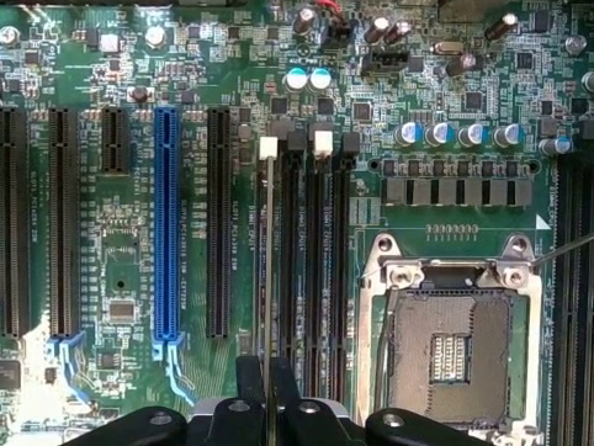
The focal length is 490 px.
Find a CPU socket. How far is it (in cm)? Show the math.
Location: (447, 350)
Edge pixels: (358, 344), (539, 344)
Span in the image = 539 - 358 = 181 px
Physical span: about 7.6 cm
Distance = focal length * physical span / span in the image = 490 * 7.6 / 181 = 20.6 cm
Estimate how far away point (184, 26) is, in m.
0.194
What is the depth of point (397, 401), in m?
0.198
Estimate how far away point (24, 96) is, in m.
0.194
